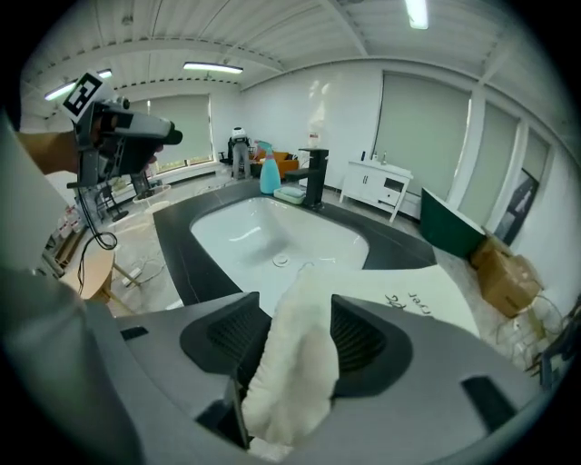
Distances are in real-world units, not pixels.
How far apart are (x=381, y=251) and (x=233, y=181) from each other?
3.49 m

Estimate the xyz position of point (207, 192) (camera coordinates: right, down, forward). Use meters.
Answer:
(-0.353, -0.154, 0.506)

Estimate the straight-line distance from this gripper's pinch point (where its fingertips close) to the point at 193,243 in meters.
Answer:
0.26

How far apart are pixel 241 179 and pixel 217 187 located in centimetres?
68.8

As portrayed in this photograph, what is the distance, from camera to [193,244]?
0.26 meters

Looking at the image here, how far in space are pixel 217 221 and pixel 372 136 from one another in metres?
2.75

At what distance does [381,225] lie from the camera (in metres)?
0.37

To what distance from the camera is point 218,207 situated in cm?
42.2

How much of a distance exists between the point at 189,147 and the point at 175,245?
460.5 cm

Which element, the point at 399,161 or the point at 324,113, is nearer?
the point at 399,161

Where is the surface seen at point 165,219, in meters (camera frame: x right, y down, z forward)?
(-0.392, -0.033, 0.334)

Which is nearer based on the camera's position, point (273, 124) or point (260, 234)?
point (260, 234)

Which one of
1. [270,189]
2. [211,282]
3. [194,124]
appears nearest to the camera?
[211,282]

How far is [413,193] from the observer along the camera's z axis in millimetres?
1914

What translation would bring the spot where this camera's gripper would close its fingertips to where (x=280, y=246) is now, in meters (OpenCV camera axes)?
(-0.031, 0.002, 0.343)

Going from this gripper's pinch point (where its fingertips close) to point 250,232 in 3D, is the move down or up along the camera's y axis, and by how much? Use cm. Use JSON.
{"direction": "up", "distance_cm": 4.3}

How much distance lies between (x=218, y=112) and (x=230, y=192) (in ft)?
15.20

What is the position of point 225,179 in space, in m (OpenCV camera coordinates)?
(-1.743, -1.318, 3.248)

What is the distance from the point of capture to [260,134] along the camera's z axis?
134.29 inches

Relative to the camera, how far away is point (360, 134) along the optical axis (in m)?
2.03

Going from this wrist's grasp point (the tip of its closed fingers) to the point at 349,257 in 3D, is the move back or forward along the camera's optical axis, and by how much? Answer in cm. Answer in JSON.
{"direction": "forward", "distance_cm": 21.3}

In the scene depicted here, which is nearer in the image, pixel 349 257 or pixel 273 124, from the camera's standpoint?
pixel 349 257

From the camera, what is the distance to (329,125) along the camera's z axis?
2.27 m

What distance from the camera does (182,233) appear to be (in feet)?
0.94

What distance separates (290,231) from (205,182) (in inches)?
143.68

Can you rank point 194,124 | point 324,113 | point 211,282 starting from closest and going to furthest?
point 211,282, point 324,113, point 194,124

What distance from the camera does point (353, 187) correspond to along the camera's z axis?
209.4 centimetres
